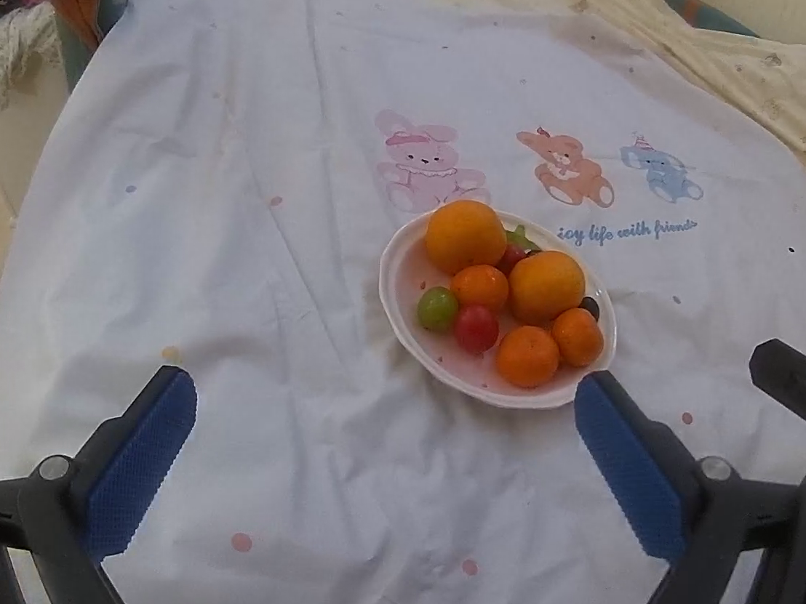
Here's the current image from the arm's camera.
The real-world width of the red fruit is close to 3.4 centimetres.
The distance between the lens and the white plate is 34.0 centimetres.
